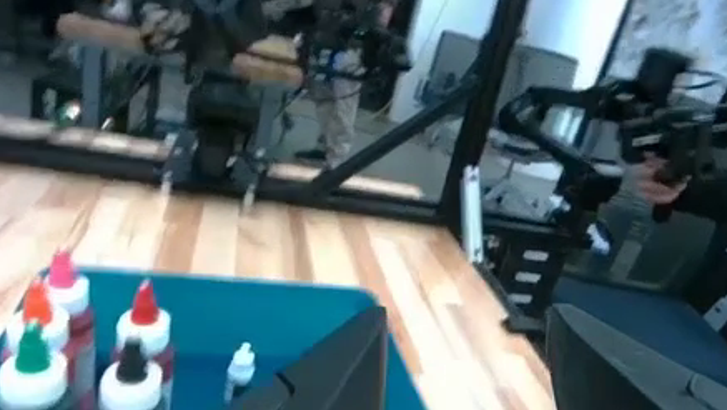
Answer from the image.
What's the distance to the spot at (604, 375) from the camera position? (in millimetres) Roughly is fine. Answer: 73 mm.
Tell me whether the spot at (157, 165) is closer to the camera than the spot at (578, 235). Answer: Yes.
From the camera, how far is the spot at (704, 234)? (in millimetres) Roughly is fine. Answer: 1576 mm.
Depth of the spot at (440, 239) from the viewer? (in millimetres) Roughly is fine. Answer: 819 mm.
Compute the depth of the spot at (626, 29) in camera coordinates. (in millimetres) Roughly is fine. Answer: 2966 mm.
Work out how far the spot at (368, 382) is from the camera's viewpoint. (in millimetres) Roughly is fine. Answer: 83 mm.
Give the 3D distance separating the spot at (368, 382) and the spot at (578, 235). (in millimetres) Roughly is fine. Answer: 918 mm.
